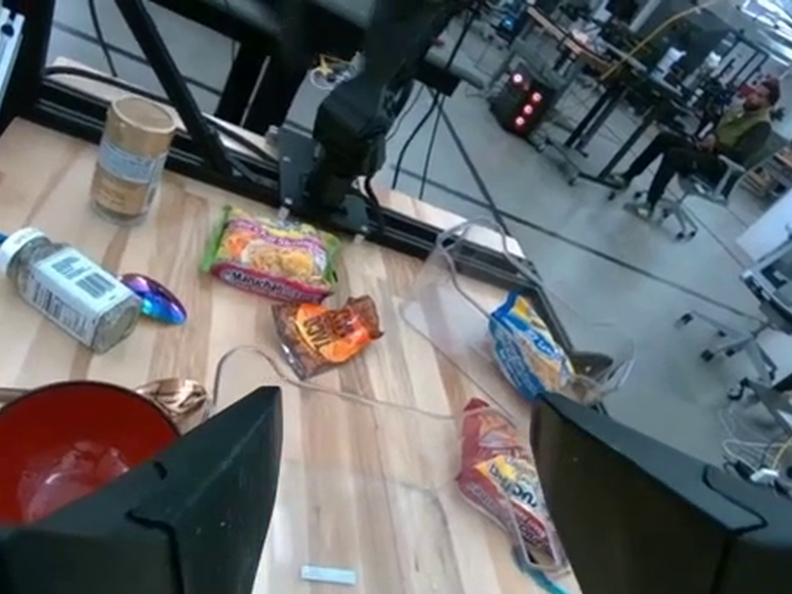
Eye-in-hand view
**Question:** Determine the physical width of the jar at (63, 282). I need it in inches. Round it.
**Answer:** Approx. 2 inches.

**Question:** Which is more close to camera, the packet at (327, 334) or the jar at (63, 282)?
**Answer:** The jar.

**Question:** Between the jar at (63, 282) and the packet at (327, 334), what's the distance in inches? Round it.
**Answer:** Approx. 10 inches.

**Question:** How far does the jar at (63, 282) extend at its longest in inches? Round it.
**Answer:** Approx. 4 inches.

